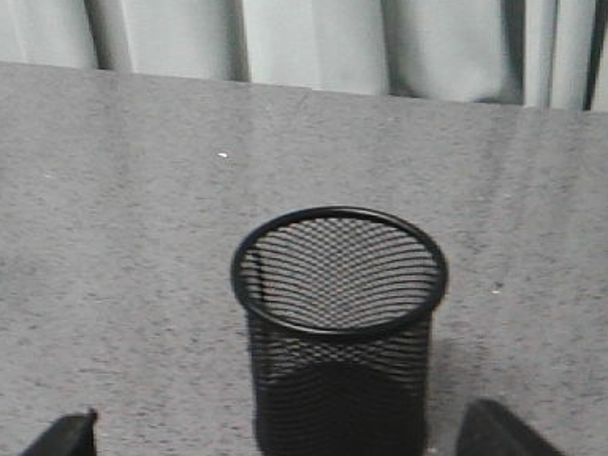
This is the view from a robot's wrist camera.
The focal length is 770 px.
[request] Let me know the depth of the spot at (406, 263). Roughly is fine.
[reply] 345 millimetres
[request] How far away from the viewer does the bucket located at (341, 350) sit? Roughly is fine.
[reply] 296 millimetres
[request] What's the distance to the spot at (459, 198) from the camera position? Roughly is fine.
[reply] 544 millimetres
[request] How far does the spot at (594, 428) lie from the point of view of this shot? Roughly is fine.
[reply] 368 millimetres
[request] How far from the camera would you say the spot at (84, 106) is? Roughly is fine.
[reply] 683 millimetres
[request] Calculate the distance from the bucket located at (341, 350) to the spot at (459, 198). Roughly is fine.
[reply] 274 millimetres
